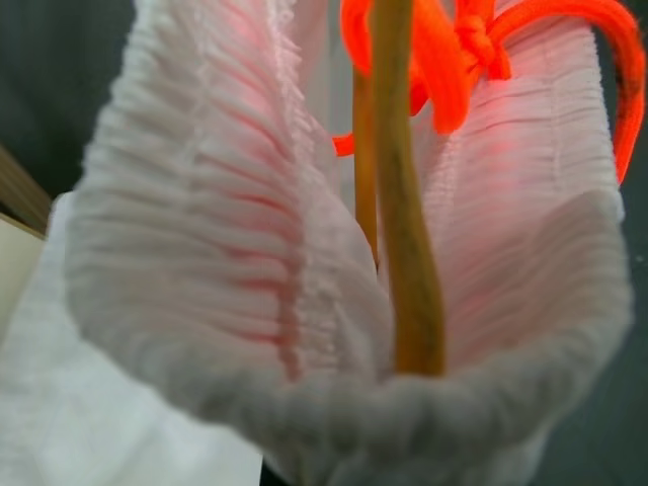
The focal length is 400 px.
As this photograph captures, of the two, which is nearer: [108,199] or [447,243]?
[108,199]

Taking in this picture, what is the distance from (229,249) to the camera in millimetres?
101

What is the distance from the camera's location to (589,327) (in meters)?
0.077

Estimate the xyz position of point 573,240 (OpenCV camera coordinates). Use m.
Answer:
(0.051, -0.001, 0.079)

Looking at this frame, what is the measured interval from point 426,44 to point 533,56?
0.115 feet

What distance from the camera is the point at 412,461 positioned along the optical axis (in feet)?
0.318

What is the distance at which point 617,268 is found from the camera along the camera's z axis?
74mm

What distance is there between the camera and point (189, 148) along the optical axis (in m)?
0.106

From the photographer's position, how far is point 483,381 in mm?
96

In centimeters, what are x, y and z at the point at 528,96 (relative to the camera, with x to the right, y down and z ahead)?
(5.7, -4.1, 10.9)

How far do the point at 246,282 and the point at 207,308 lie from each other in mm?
17

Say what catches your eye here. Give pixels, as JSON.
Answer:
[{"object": "yellow-tan wire hanger", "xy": [404, 232]}]

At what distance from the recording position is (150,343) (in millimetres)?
72

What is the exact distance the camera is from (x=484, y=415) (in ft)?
0.315

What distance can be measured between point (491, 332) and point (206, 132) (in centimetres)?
9.0
